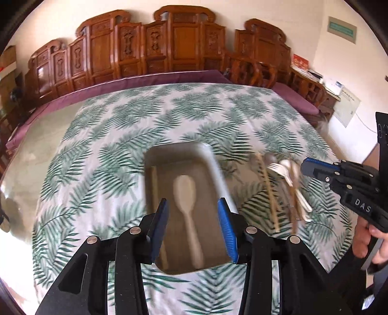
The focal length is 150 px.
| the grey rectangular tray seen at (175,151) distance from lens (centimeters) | 27.6 |
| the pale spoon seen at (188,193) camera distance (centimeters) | 24.0 |
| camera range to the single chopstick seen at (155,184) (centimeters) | 26.6 |
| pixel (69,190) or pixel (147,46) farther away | pixel (147,46) |
